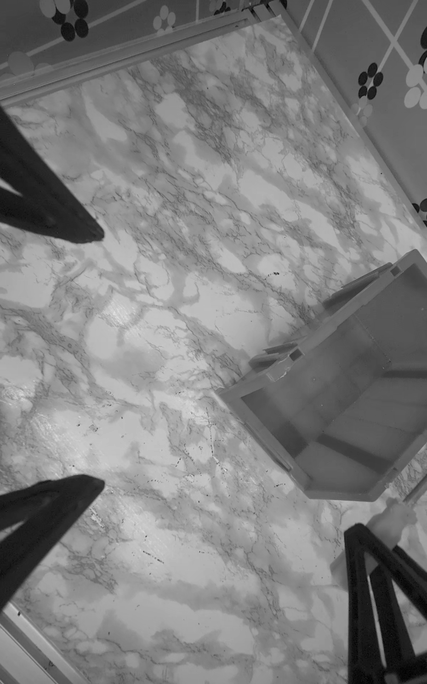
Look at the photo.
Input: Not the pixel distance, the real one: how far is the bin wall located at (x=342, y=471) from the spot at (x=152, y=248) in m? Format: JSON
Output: {"answer_m": 0.332}
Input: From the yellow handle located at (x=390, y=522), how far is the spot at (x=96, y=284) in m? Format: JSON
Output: {"answer_m": 0.339}
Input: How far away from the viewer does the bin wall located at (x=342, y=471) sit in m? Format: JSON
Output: {"answer_m": 0.257}
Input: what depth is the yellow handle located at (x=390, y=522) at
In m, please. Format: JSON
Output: {"answer_m": 0.154}
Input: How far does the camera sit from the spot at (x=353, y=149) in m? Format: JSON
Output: {"answer_m": 0.368}
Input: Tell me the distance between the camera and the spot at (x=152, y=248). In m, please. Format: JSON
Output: {"answer_m": 0.302}
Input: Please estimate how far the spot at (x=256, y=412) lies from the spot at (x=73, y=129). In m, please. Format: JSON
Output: {"answer_m": 0.411}
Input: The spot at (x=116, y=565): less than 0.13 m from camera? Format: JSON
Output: {"answer": false}
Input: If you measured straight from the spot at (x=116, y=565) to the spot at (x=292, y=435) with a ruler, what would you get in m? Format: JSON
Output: {"answer_m": 0.244}
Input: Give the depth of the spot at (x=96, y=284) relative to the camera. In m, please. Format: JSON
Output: {"answer_m": 0.287}
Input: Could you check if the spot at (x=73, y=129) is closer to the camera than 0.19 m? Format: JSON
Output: {"answer": false}
